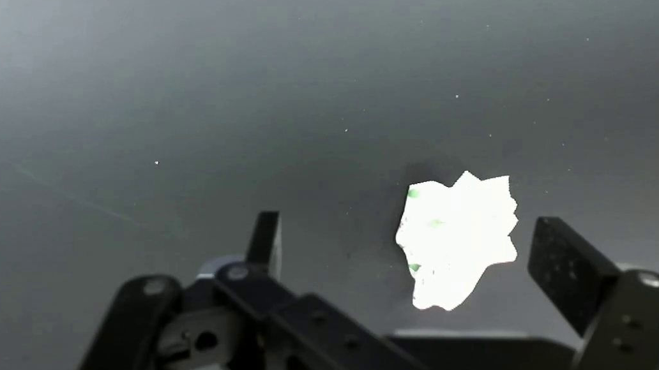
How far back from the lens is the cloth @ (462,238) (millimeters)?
Somewhere near 553 mm.
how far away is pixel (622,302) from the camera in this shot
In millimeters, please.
I'd say 102 mm.
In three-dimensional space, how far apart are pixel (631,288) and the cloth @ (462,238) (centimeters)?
Around 45.0 cm.
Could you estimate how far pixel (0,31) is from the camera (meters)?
The camera is 0.421 m from pixel (0,31).
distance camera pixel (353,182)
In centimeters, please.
Its depth is about 51.6 cm.
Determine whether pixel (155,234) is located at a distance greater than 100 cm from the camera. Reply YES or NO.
NO
